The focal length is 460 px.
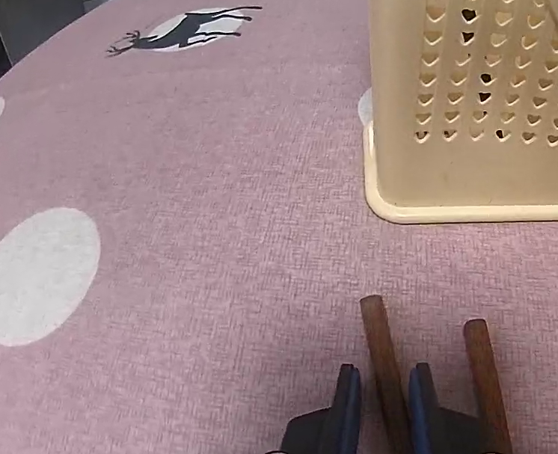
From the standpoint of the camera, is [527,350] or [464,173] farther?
[464,173]

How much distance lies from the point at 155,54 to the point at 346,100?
14.5 centimetres

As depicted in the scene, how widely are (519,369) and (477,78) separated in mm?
87

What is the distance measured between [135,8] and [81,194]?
0.24 meters

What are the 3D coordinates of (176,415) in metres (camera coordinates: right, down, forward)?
(-0.033, 0.055, 0.129)

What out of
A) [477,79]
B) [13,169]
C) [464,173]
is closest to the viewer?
[477,79]

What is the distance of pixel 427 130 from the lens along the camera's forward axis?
13.1 centimetres

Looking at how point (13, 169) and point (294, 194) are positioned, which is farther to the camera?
point (13, 169)

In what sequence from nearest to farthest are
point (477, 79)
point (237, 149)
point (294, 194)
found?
point (477, 79) → point (294, 194) → point (237, 149)

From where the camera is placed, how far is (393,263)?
0.494ft

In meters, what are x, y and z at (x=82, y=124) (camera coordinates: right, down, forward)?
(-0.115, -0.059, 0.243)

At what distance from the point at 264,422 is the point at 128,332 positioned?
0.192 ft

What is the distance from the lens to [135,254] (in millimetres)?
172

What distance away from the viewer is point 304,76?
236mm

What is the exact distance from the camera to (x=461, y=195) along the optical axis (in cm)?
15.1

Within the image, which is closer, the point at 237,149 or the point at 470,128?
the point at 470,128

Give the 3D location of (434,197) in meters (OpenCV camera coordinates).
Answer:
(0.054, -0.011, 0.153)

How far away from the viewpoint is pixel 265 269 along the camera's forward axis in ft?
0.52

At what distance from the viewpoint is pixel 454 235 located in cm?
15.4

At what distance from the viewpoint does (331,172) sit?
7.26 inches

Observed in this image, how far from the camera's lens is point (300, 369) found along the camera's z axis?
13.2 centimetres

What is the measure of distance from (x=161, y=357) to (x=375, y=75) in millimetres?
109

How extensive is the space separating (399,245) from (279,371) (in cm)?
6.0
